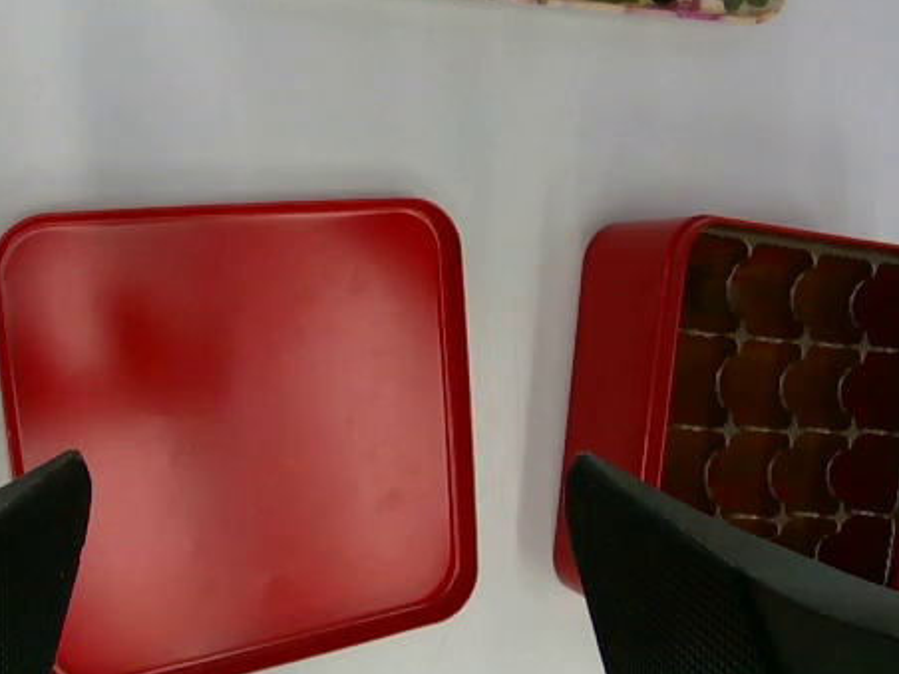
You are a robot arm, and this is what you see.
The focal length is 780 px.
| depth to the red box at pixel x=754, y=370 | 35cm |
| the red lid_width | 19cm |
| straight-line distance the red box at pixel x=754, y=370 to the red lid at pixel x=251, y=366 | 23cm |
